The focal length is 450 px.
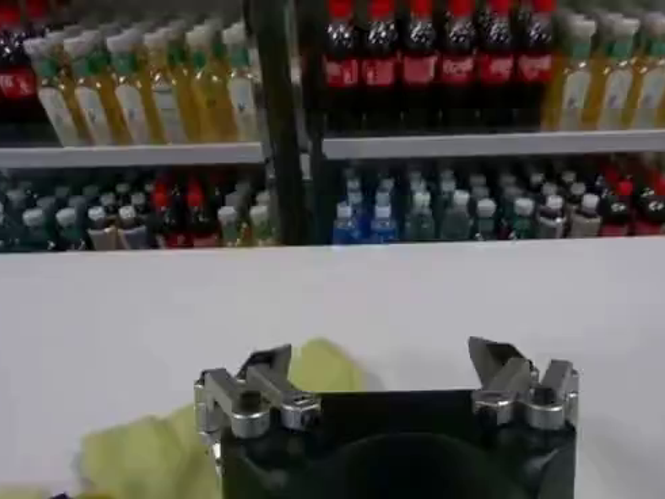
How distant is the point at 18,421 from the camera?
27.5 centimetres

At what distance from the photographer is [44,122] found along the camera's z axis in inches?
37.67

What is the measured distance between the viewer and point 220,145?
2.943ft

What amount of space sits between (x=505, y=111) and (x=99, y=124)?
0.796 meters

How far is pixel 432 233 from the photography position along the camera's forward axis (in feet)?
3.177

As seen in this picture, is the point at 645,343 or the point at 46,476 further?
the point at 645,343

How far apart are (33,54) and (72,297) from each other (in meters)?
0.722

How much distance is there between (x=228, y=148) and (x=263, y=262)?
551mm

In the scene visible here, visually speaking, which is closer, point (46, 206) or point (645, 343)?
point (645, 343)

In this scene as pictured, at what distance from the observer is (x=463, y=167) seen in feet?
3.519

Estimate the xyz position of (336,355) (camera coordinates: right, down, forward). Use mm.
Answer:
(3, 70, 295)

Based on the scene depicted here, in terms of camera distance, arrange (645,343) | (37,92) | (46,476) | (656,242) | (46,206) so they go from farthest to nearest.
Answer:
1. (46,206)
2. (37,92)
3. (656,242)
4. (645,343)
5. (46,476)

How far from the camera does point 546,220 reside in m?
0.902

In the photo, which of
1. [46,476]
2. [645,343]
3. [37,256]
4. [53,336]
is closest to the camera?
[46,476]

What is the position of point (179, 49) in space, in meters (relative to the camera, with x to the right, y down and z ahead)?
(-0.287, -0.377, 0.880)

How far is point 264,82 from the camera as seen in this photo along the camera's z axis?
75.0 centimetres

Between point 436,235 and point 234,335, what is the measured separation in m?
0.734

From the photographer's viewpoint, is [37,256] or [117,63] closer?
[37,256]

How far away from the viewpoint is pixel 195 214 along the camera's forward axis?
99.7 cm

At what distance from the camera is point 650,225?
2.866 feet

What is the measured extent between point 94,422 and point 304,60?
0.722 m

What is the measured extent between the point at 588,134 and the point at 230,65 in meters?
0.690

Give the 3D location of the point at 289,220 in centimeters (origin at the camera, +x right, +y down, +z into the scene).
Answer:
(-8.1, -5.6, 87.8)
